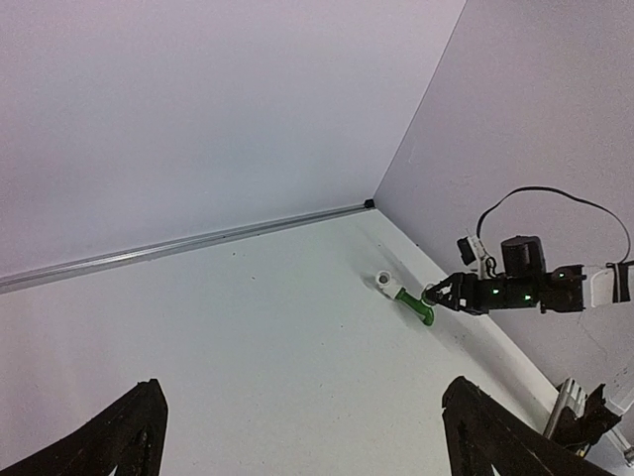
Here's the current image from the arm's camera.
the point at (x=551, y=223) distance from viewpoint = 615 millimetres
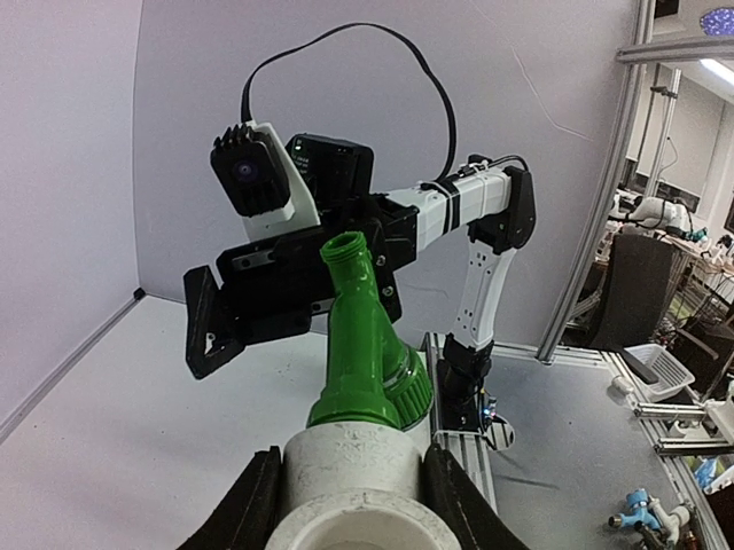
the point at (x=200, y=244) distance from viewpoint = 867 millimetres
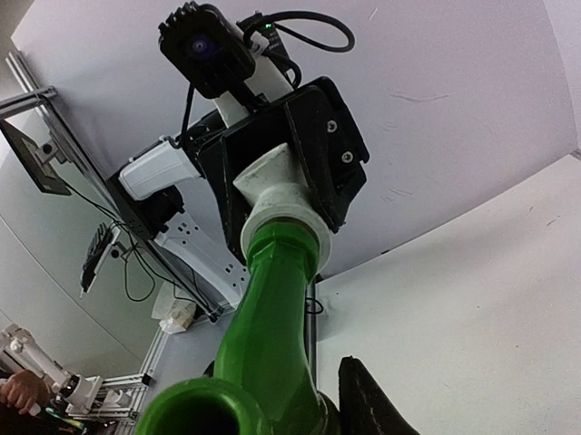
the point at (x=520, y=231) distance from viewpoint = 476 millimetres
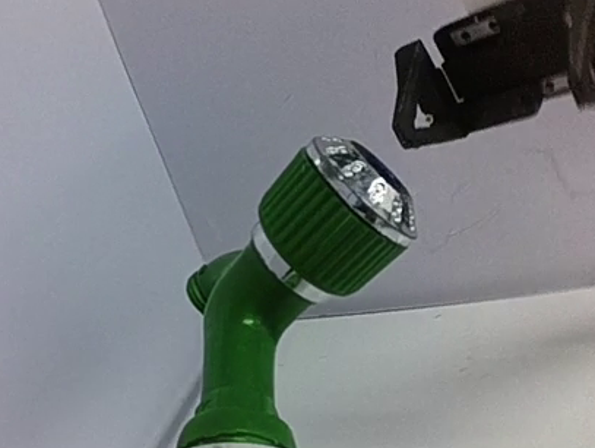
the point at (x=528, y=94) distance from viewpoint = 268 millimetres
